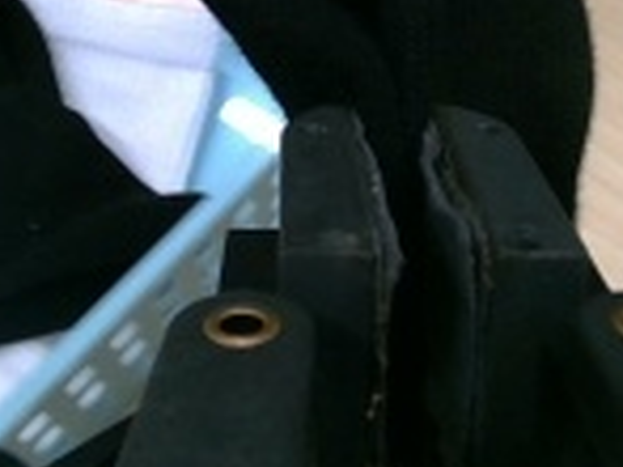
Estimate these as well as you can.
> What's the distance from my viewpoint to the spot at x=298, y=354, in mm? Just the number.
68
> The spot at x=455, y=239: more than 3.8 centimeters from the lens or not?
Yep.
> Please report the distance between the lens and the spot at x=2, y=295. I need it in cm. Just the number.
25.6
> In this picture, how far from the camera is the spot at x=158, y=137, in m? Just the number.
0.302
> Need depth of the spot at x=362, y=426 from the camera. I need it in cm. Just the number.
8.1
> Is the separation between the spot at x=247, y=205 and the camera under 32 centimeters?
Yep.
